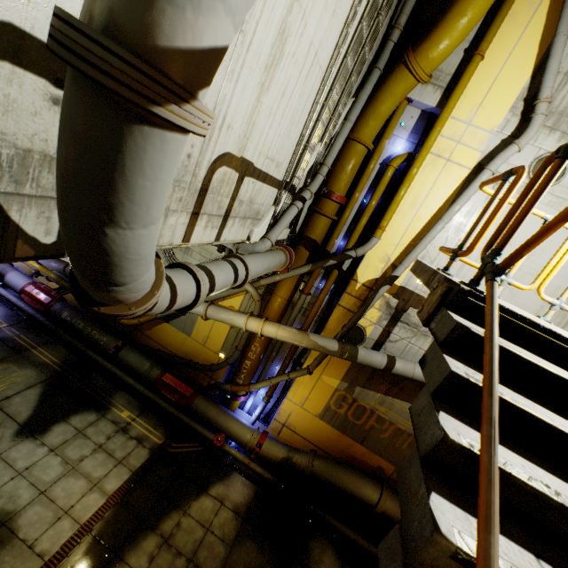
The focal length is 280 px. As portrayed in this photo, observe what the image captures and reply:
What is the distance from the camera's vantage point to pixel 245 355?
10273mm

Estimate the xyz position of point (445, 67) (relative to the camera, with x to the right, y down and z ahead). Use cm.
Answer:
(415, -557, 729)

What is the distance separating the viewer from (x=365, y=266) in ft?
28.6

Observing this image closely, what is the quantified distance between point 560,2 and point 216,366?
13.6 meters

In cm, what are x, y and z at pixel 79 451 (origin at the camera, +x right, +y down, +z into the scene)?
(-557, 456, 773)

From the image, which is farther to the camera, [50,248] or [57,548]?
[57,548]

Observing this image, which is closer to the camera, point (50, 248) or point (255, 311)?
point (50, 248)

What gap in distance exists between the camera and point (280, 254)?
22.9ft

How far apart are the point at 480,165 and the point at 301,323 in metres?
6.95

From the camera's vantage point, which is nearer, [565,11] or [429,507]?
[429,507]

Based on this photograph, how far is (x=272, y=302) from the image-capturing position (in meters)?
9.58

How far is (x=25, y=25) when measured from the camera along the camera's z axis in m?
1.51

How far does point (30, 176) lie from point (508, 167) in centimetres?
946

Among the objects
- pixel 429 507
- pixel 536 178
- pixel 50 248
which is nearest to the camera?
pixel 429 507

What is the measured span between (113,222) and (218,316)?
7.93 meters

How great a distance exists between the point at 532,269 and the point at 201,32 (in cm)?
945

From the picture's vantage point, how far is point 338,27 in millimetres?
4809

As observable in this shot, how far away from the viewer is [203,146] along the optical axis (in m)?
3.24

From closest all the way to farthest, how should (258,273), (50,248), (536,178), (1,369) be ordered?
(50,248), (536,178), (258,273), (1,369)

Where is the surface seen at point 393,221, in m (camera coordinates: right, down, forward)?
(3.19, -1.82, 8.27)

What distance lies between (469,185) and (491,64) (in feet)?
9.80

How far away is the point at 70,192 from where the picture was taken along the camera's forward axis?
1.31m

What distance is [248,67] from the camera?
3.25m
